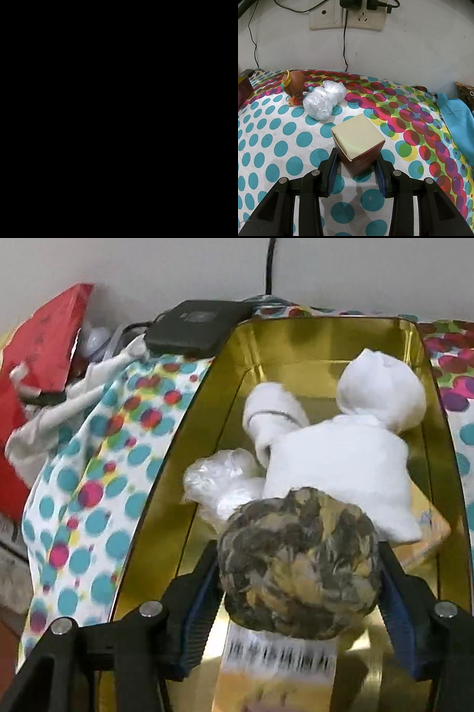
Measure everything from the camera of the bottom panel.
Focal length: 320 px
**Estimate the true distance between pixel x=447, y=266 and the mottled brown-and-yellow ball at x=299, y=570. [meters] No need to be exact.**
About 0.36 m

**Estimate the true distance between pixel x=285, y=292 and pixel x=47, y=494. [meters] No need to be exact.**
About 0.35 m

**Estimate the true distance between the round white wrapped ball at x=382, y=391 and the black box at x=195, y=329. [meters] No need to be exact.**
About 0.24 m

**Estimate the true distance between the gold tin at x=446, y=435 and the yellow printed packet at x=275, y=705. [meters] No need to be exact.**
About 0.15 m

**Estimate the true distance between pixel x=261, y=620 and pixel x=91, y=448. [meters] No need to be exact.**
About 0.27 m

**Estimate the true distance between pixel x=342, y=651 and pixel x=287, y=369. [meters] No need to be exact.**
About 0.23 m

